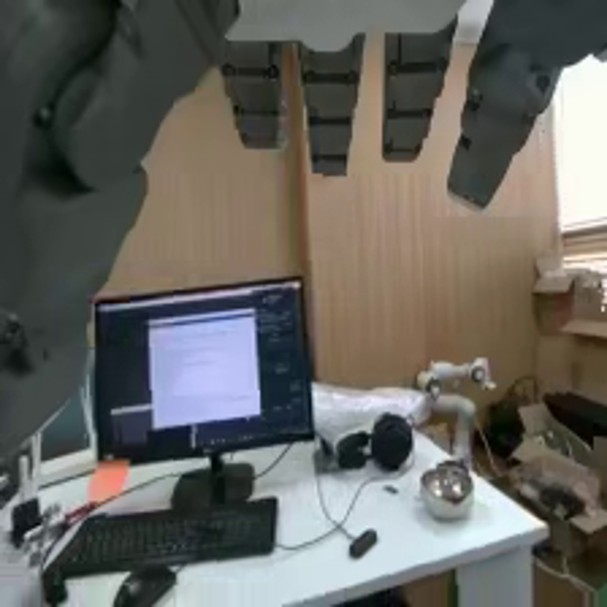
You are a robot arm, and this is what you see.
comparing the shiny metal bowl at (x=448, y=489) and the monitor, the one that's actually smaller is the shiny metal bowl.
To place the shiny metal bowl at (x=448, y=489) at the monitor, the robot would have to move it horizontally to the left in the image.
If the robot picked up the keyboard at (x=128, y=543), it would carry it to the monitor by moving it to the right in the frame.
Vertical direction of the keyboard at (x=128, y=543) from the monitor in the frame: down
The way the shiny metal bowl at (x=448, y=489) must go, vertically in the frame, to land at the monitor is up.
